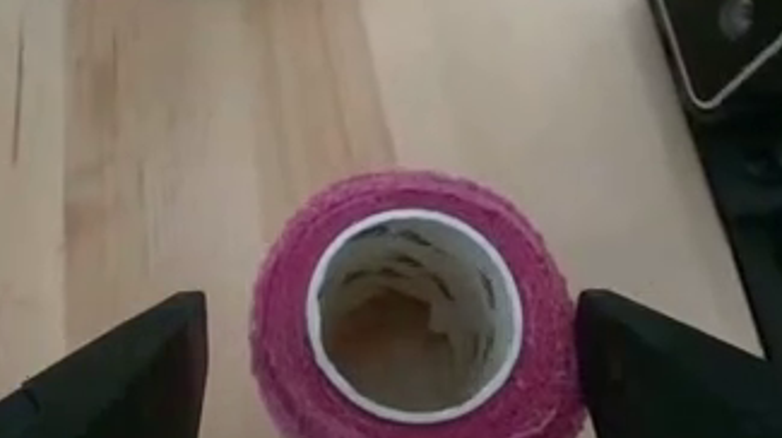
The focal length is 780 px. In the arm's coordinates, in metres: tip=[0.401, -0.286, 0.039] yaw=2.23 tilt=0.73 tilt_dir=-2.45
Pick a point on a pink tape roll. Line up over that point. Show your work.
Pink tape roll: pixel (417, 328)
Where the gripper would land: (384, 371)
Error right in the picture ~ 0.007 m
Error up in the picture ~ 0.009 m
Picture right, in the arm's axes = (cos(yaw), sin(yaw)) = (cos(2.23), sin(2.23)) = (-0.612, 0.790)
Picture up, in the arm's axes = (-sin(yaw), cos(yaw)) = (-0.790, -0.612)
Move = error right * picture right + error up * picture up = 0.007 * (-0.612, 0.790) + 0.009 * (-0.790, -0.612) = (-0.011, 0.000) m
Target = tip + move = (0.401, -0.286) + (-0.011, 0.000) = (0.390, -0.286) m
Length of the move = sqrt((-0.011)**2 + 0.000**2) = 0.011 m
Lined up before the move (within 0.02 m)? 0.011 < 0.02, so yes
